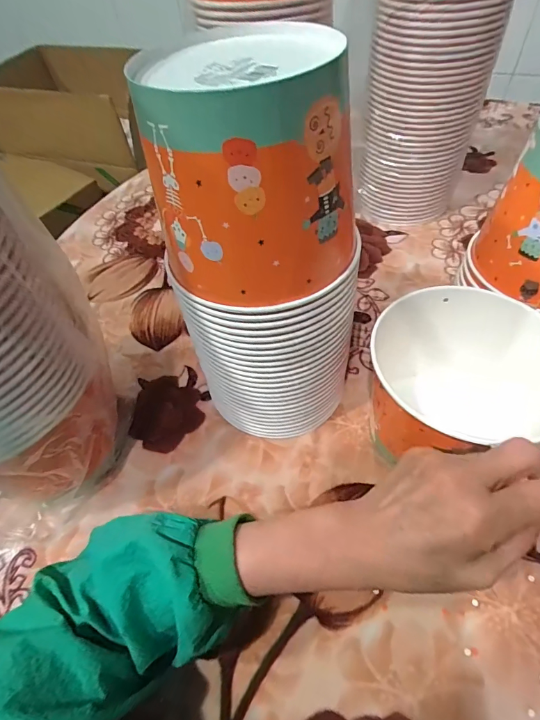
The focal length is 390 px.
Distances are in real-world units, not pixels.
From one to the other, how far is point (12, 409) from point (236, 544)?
0.607 ft

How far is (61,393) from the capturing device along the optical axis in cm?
30.7

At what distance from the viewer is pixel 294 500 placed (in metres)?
0.392

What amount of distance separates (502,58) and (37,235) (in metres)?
1.275

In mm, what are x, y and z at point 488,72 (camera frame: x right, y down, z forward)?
(280, -369, 498)

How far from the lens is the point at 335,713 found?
0.960 feet

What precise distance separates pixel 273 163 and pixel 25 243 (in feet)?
0.599

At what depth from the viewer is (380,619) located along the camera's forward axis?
326 mm

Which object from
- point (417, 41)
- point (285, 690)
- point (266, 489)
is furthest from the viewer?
point (417, 41)

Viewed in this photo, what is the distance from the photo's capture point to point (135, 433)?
44.5cm

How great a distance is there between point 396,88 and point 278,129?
425mm

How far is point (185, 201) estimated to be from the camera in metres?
0.236

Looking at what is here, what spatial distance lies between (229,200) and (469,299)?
0.857ft

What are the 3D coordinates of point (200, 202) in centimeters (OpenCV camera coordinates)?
(-4.1, -9.4, 23.1)

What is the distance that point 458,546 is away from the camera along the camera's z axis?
0.701 ft

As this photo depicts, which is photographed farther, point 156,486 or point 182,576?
point 156,486

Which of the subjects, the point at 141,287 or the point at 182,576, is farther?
the point at 141,287

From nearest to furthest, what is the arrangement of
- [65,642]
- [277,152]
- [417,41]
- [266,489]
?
[277,152] → [65,642] → [266,489] → [417,41]

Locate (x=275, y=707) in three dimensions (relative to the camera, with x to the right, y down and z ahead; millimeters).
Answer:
(4, 264, 295)

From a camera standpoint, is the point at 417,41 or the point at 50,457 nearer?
the point at 50,457

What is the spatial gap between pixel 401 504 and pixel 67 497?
0.304 meters

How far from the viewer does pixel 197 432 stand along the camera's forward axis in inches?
17.52

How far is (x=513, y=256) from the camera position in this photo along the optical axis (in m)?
0.371
